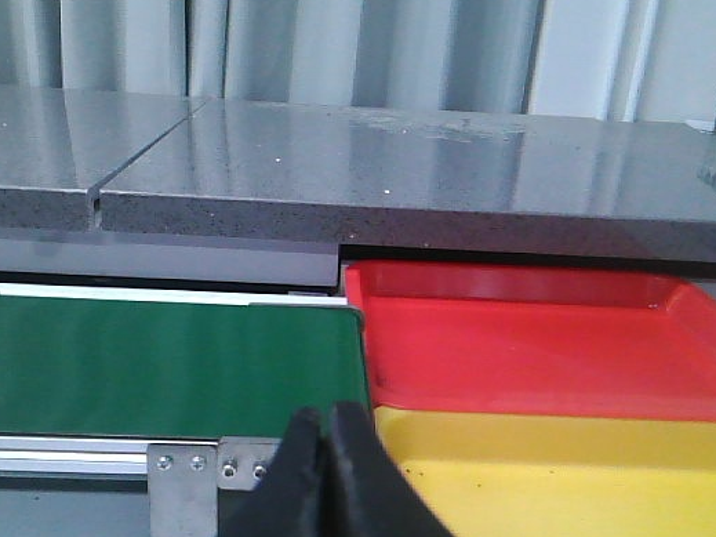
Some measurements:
Prompt: does the gripper need to shift left to line up with the yellow tray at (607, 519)
1) No 2) Yes
Response: 1

Prompt: Would moving the gripper 300mm in its pointing direction leave it still before the yellow tray?
1) No 2) Yes
Response: 1

